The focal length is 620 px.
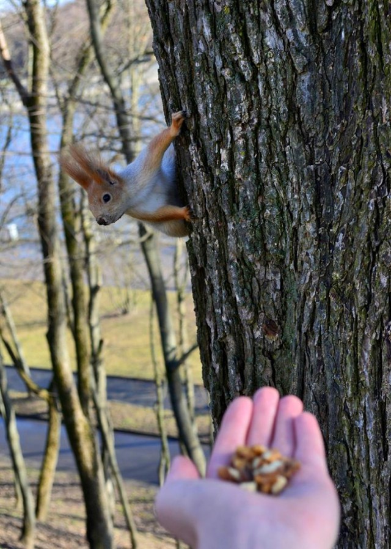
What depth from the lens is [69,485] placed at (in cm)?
1099

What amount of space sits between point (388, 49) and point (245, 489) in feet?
3.92

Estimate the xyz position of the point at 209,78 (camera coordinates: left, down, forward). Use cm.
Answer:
(-4, -60, 190)

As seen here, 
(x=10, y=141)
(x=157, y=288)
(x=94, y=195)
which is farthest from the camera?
(x=10, y=141)

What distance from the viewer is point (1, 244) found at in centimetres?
887

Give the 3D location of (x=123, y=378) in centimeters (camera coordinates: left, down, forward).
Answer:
(150, 216, 1280)

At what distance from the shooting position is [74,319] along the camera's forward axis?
8.17 m

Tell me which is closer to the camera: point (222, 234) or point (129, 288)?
point (222, 234)

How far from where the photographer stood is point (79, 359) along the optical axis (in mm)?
8094

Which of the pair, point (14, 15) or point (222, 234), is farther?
point (14, 15)

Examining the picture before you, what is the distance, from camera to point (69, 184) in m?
7.49

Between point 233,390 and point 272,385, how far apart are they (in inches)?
6.3

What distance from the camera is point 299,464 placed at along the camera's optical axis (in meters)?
1.15

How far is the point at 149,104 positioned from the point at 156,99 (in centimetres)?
156

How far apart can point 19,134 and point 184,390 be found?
520 centimetres

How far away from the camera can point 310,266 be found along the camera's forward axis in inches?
73.5

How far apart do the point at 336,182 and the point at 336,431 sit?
756mm

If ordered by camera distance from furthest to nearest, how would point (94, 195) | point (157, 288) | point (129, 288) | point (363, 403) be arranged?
point (129, 288), point (157, 288), point (94, 195), point (363, 403)

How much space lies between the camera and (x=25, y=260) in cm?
1041

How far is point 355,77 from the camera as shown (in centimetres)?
169

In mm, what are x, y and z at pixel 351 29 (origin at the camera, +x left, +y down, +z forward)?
(-422, -662, 1672)

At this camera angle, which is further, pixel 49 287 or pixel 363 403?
pixel 49 287

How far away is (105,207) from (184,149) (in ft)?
3.17
